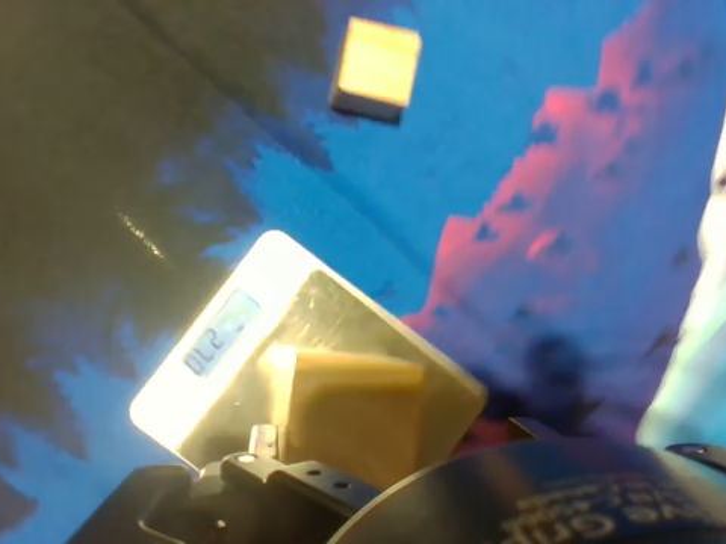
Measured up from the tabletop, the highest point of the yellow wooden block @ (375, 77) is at 31 millimeters.
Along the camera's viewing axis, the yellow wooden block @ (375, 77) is 286 millimeters out.
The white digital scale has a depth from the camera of 298 millimeters.
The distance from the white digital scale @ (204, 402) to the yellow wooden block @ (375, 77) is 156 millimeters.
